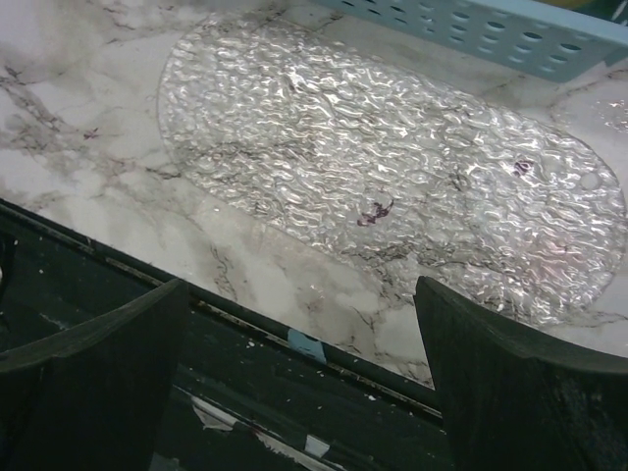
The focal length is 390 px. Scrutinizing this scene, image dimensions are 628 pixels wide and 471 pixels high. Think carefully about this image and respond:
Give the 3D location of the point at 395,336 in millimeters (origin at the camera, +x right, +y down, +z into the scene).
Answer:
(49, 60, 237)

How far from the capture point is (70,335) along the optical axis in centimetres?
9.2

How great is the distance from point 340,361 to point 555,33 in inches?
8.09

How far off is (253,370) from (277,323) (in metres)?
0.04

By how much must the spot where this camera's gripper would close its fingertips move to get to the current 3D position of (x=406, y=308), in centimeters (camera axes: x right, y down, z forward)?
(6.0, 2.3, 8.4)

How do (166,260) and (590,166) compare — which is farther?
(166,260)

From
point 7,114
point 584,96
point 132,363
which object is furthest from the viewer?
point 7,114

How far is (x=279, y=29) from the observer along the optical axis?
23.4 centimetres

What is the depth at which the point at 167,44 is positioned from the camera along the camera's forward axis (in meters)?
0.26

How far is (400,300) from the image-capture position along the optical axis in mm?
233

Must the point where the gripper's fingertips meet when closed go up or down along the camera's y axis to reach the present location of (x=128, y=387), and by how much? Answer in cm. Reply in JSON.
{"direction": "down", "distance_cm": 2.0}

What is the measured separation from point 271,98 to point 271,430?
0.23 m

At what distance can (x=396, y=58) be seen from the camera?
0.22 meters

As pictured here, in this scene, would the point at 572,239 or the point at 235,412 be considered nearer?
the point at 572,239

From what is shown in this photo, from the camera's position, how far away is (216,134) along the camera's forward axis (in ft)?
0.83

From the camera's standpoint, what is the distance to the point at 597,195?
0.20m

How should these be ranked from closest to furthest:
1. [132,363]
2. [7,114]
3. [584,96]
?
[132,363]
[584,96]
[7,114]

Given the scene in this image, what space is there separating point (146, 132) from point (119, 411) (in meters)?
0.22

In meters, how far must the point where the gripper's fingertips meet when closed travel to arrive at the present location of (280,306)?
0.11

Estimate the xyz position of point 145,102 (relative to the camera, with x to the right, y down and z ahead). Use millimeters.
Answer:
(-120, -95, 267)

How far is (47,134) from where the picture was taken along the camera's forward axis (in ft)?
0.97

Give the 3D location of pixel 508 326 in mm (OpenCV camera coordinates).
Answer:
(47, 21, 93)

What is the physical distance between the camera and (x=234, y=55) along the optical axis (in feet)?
0.80

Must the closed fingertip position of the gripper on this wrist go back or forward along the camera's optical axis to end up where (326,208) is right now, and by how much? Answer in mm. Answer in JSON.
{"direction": "forward", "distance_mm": 90}

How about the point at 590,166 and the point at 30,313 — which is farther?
the point at 30,313

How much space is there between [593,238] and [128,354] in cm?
22.2

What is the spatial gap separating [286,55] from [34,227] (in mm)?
249
